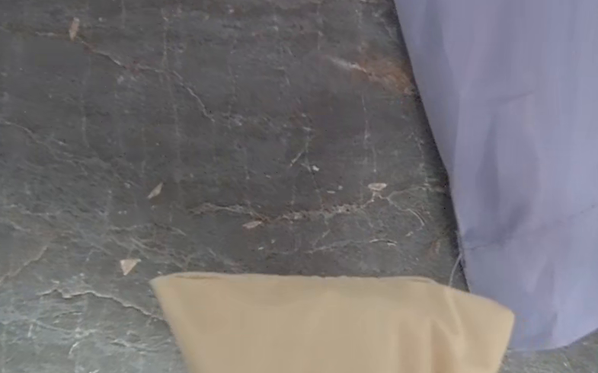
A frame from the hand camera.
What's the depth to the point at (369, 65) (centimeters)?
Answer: Approx. 19.1 cm.
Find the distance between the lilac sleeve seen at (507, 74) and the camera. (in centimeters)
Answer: Approx. 16.0 cm.
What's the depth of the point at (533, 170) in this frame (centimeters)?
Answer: Approx. 15.7 cm.
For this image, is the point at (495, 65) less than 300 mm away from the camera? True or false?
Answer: True.
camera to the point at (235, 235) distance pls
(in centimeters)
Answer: Approx. 17.7 cm.
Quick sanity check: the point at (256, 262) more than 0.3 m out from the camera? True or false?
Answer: False.
